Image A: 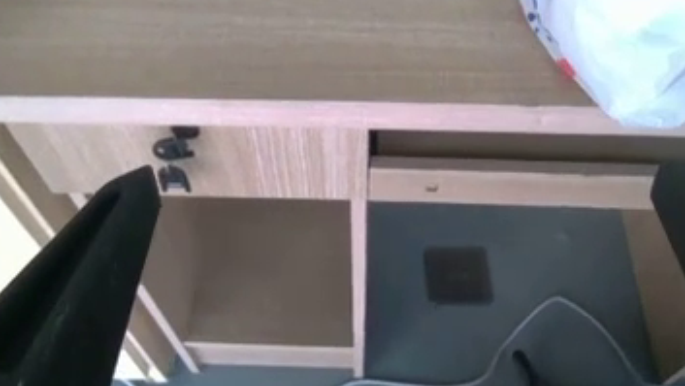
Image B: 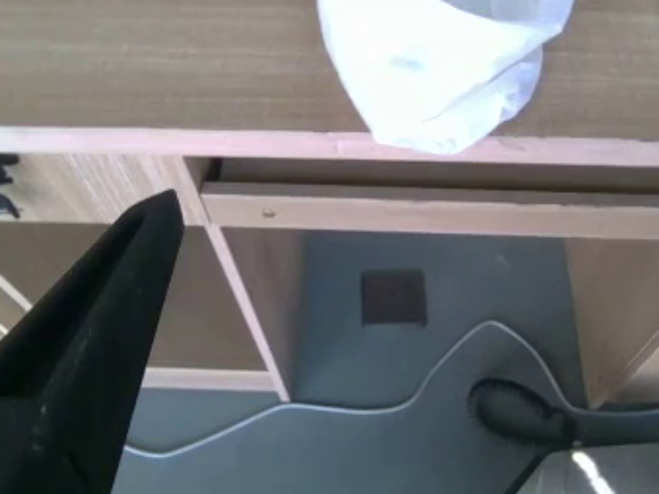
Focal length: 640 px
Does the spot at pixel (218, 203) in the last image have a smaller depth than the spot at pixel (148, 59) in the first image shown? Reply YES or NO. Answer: NO
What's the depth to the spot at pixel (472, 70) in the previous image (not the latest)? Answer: Roughly 0.460 m
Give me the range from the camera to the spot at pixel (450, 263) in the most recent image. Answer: Roughly 1.145 m
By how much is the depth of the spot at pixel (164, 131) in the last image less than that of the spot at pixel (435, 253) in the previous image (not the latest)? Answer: 0.695 m
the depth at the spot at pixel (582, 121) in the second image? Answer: Roughly 0.432 m
